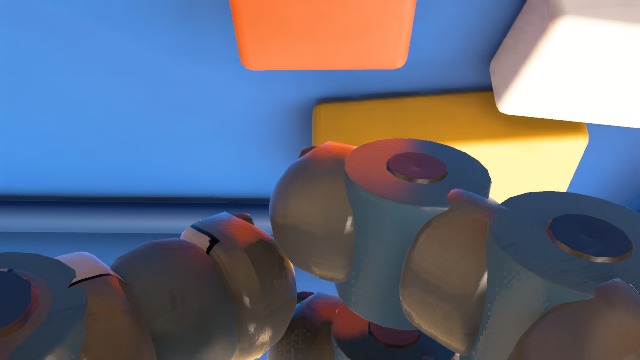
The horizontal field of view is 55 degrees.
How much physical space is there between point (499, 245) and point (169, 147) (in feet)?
0.715

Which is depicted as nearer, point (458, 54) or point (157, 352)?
point (157, 352)

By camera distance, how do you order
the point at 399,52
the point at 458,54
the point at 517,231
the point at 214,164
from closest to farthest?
the point at 517,231
the point at 399,52
the point at 458,54
the point at 214,164

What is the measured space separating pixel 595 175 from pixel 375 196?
242mm

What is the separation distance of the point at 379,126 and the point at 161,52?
83mm

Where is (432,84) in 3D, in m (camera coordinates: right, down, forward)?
(0.043, -0.036, 0.232)

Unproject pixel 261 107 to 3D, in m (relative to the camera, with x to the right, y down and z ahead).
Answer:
(-0.023, -0.029, 0.244)

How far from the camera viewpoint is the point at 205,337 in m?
0.086

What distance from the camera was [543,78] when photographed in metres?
0.191

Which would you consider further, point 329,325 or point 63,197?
point 63,197

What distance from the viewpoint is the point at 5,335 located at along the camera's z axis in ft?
0.234

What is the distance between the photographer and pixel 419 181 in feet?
0.275

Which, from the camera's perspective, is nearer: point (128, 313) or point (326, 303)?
point (128, 313)

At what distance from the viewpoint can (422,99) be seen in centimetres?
23.1

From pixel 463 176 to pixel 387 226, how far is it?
14mm

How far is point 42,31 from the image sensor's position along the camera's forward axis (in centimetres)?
20.8

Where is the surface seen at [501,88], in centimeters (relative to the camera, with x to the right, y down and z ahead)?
(6.1, -3.1, 20.4)

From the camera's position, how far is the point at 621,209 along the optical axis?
0.258ft

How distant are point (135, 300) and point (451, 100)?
169 millimetres

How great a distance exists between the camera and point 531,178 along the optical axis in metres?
0.235

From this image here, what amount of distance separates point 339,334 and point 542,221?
41mm

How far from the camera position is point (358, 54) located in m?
0.167

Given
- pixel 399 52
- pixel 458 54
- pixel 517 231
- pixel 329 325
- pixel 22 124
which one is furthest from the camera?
pixel 22 124
